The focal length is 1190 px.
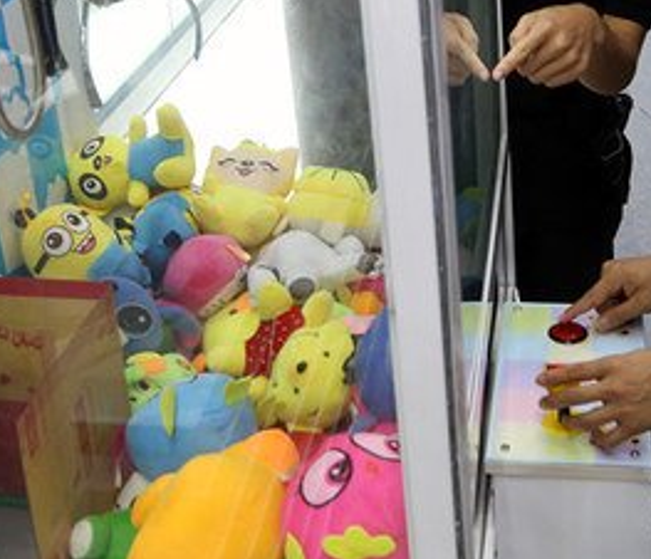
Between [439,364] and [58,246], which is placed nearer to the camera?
[439,364]

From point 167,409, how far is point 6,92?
636 millimetres

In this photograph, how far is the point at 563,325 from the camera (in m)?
1.60

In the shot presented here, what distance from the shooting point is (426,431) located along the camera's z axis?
1202 mm

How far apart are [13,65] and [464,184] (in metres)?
0.94

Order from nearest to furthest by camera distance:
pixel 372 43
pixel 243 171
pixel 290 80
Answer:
pixel 372 43
pixel 290 80
pixel 243 171

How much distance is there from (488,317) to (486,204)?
18 centimetres

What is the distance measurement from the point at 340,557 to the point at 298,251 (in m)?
0.50

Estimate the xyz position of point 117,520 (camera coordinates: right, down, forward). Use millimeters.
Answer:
(-291, 335, 1740)

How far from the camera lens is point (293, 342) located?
1.75 metres

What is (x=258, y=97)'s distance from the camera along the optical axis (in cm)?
178

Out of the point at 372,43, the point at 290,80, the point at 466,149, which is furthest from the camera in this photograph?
the point at 290,80

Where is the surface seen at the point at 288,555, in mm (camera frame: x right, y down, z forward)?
(-48, 361, 1635)

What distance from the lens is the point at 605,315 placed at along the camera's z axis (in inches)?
63.3

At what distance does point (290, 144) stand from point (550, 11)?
438mm

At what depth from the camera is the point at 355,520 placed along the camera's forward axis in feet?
5.12

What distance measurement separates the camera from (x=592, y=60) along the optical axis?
6.06ft

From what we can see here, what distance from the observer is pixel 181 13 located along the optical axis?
5.74 feet

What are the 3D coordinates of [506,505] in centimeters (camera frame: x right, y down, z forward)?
(21, 27, 145)

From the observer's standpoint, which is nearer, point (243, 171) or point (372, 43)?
point (372, 43)

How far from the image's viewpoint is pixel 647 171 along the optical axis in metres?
3.54

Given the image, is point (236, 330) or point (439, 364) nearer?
point (439, 364)

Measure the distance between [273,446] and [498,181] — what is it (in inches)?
21.8
